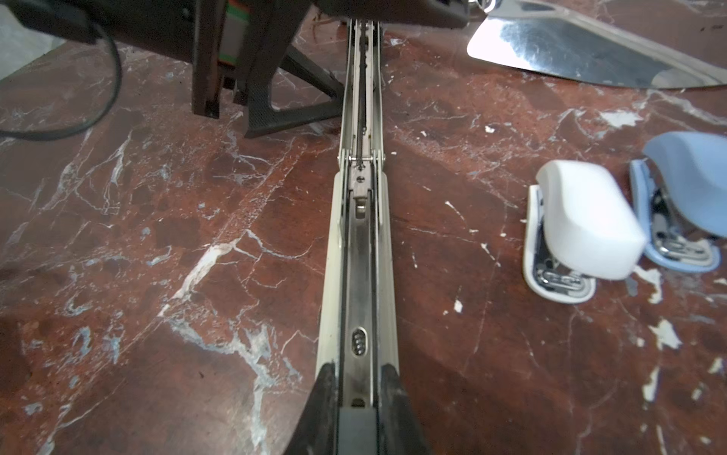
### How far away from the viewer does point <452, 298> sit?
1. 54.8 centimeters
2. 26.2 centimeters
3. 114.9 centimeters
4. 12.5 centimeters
4. 12.5 centimeters

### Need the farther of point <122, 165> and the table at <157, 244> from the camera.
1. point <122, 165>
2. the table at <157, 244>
1. point <122, 165>

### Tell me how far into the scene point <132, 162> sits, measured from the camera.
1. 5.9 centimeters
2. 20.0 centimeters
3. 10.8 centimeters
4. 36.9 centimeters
2. 20.0 centimeters

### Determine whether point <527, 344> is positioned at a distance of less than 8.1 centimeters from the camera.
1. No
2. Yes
1. No

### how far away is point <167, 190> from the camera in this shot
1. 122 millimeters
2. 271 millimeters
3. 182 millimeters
3. 182 millimeters

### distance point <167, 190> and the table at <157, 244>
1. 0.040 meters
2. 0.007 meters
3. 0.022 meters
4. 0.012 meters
1. 0.040 meters

